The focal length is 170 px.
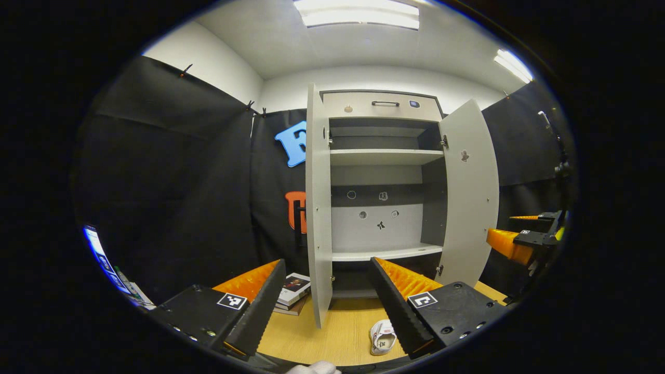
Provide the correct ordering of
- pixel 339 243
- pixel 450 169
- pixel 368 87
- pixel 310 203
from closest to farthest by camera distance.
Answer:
pixel 310 203
pixel 450 169
pixel 339 243
pixel 368 87

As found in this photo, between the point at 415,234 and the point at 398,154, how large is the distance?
0.475 m

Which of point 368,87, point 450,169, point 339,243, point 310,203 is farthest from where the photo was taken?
point 368,87

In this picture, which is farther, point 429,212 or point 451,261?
point 429,212

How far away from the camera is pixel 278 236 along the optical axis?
0.935 m

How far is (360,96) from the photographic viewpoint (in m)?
0.592

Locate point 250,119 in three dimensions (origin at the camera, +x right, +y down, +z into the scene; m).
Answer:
(-0.547, -0.532, 0.931)

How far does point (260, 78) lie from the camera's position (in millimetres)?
1411

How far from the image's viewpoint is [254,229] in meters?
0.935

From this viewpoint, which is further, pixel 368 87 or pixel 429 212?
pixel 368 87

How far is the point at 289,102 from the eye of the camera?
1.302m

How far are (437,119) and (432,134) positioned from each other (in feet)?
0.273

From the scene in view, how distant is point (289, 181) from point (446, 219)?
2.775 ft

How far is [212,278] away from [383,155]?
102.1 centimetres

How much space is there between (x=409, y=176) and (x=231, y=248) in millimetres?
1009

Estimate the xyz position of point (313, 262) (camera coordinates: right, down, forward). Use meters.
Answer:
(-0.038, 0.171, 0.307)

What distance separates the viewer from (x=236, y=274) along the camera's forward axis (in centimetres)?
68.0

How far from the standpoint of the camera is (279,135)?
0.992m

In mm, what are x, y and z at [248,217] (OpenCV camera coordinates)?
(-481, 187, 859)

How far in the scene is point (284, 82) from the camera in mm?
1321

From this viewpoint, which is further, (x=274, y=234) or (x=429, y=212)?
(x=274, y=234)

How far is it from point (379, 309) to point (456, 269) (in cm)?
36.9

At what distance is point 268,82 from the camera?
133.3 cm
